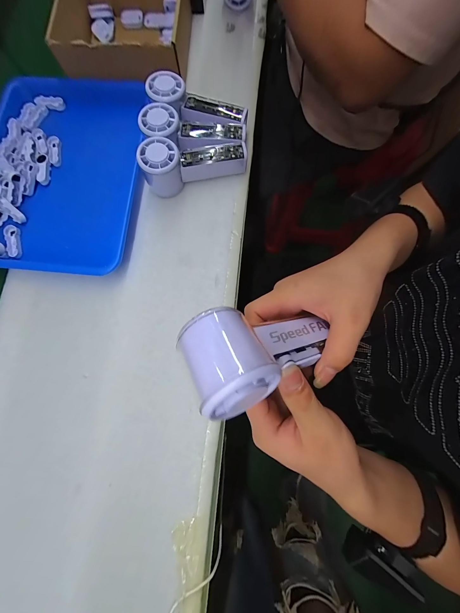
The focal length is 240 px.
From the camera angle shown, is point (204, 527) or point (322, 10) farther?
point (322, 10)

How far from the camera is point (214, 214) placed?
0.373 m

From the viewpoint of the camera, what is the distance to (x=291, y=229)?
0.975 metres

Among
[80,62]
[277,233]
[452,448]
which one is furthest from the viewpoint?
[277,233]

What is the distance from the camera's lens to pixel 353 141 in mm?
524

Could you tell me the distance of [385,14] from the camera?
279 mm

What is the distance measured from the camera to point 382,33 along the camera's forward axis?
288 mm

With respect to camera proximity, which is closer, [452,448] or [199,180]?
[452,448]

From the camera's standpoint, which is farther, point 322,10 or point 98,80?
point 98,80

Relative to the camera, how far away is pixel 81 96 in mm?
417

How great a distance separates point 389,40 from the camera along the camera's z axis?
0.289 metres

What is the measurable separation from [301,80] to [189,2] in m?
0.251

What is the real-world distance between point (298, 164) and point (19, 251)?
0.577 metres

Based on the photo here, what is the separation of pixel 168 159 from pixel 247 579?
2.780 ft

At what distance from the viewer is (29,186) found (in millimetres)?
379

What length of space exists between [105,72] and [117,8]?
0.212 metres

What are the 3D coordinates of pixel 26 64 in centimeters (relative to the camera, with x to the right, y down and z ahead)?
(-63.0, -75.2, 74.4)

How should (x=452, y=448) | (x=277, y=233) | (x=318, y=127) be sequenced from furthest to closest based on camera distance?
(x=277, y=233) → (x=318, y=127) → (x=452, y=448)

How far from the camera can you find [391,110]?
475 mm

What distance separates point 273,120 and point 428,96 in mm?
280

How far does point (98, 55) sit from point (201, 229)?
0.314 m

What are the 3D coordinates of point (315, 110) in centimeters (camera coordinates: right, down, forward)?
(17.6, -40.5, 49.6)

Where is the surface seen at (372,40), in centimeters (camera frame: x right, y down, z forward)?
(17.6, -33.0, 29.7)
